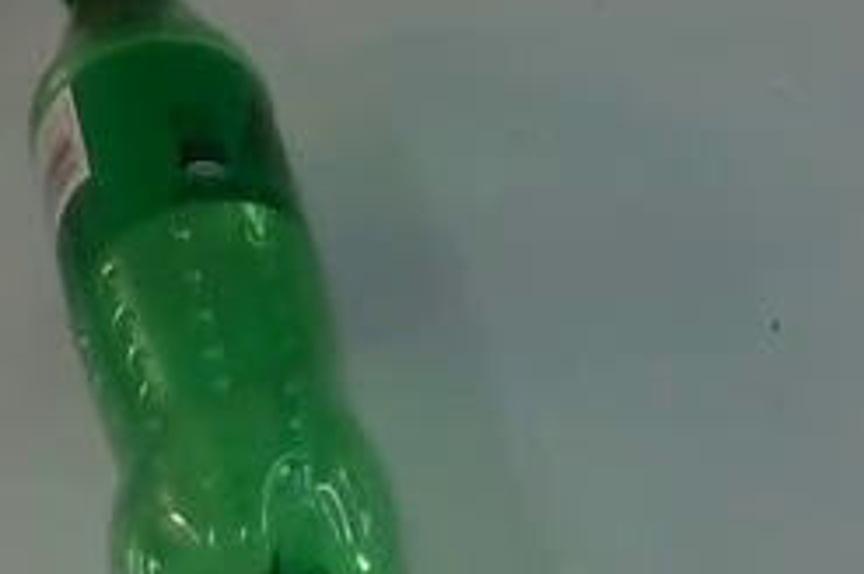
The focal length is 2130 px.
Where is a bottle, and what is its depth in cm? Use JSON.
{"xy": [253, 533], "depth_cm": 43.1}
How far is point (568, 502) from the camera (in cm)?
49.6
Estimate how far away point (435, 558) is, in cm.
48.6
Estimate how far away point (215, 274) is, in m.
0.463
